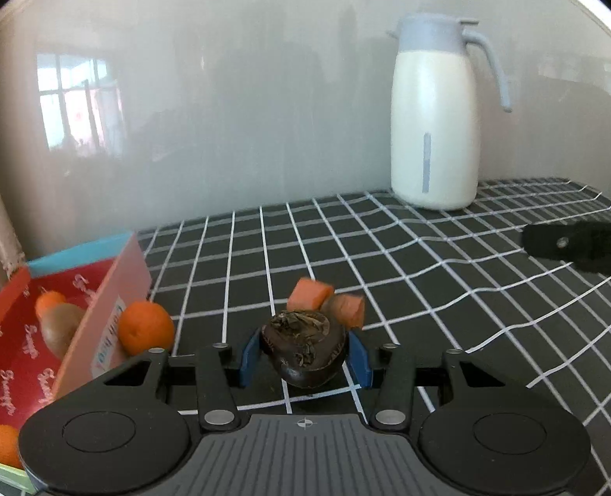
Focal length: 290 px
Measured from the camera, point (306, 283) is 20.3 centimeters away.
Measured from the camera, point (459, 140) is 31.3 centimeters away.
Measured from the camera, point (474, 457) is 3.9 centimeters away.
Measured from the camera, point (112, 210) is 41.5 centimeters away.
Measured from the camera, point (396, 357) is 8.8 centimeters away.
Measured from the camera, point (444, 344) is 17.6 centimeters away.
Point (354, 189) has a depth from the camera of 46.3 centimeters.
